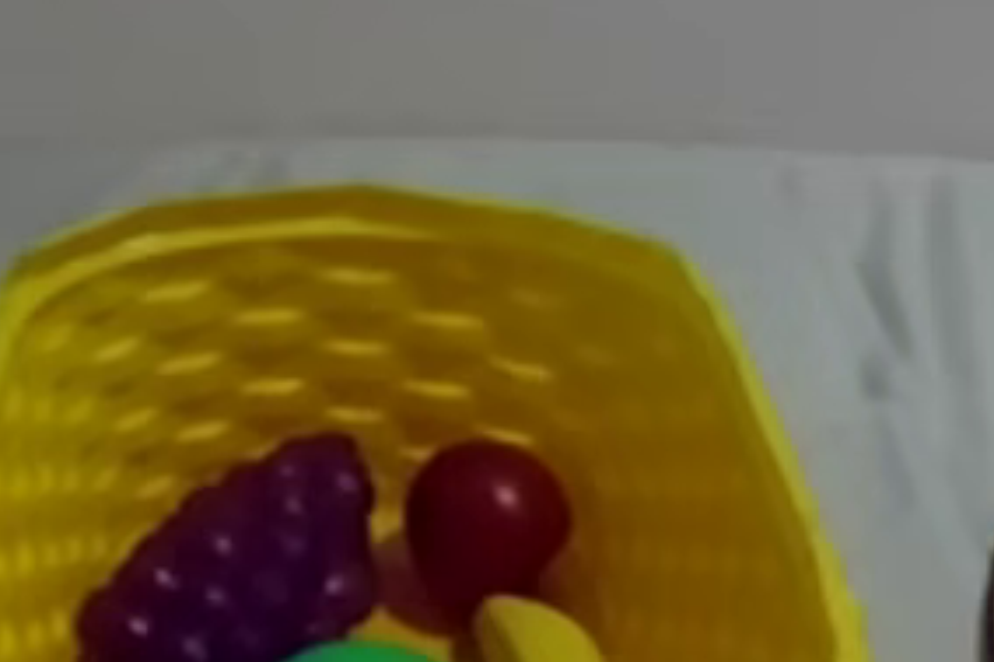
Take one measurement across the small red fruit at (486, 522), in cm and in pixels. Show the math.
True size: about 4.9 cm
Opposite edges: (411, 564), (558, 483)
Size in pixels = sqrt((558 - 411)^2 + (564 - 483)^2) = 168 px
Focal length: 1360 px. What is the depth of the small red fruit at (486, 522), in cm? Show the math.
Depth = focal length * true size / size in pixels = 1360 * 4.9 / 168 = 39.7 cm
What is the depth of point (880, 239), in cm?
57.8
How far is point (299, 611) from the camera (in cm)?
35.0
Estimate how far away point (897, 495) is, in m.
0.44
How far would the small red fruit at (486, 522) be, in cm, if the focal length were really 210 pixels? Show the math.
Depth = focal length * true size / size in pixels = 210 * 4.9 / 168 = 6.1 cm
